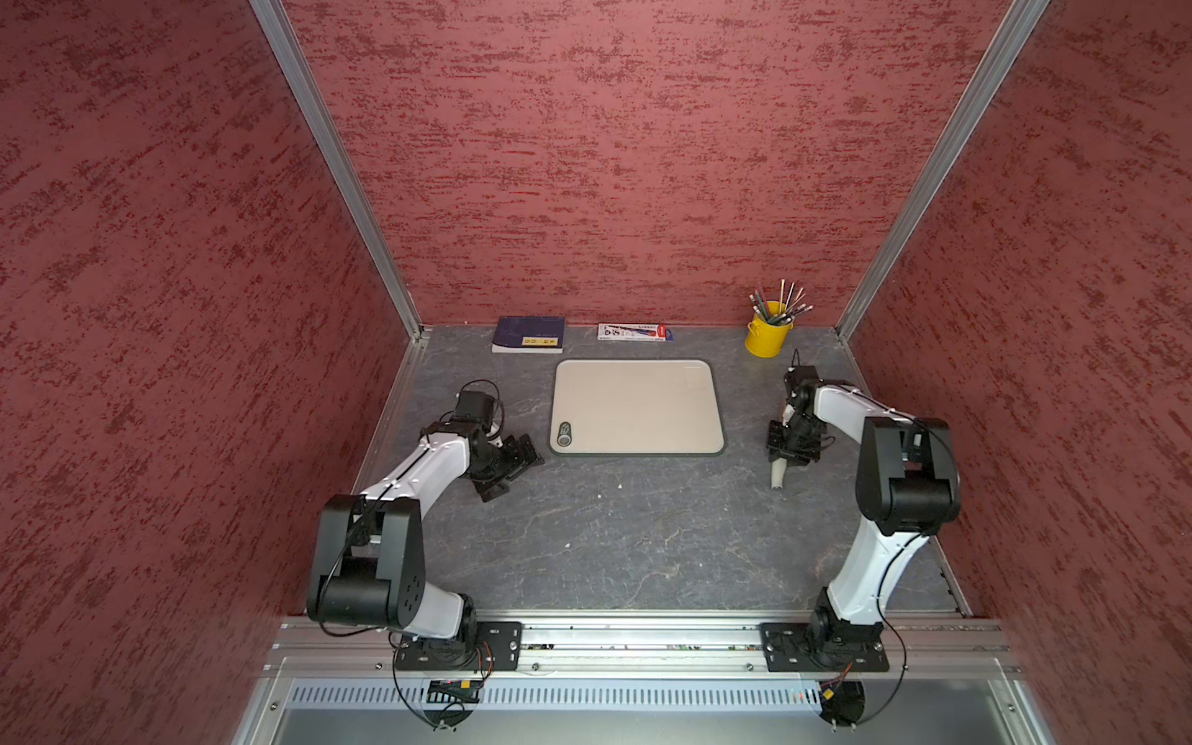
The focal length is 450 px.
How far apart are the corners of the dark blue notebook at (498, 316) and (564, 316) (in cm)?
18.2
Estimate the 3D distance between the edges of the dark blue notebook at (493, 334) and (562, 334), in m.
0.18
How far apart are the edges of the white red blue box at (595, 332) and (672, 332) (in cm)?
21.1
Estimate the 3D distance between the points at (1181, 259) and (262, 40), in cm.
131.8
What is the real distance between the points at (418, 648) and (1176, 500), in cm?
101.7
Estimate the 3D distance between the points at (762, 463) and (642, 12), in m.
0.87
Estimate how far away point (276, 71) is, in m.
0.76
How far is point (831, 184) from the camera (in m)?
0.95
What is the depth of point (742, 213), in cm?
100.1
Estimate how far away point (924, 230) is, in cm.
96.7
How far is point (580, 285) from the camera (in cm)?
116.6
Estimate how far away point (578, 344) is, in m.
1.21
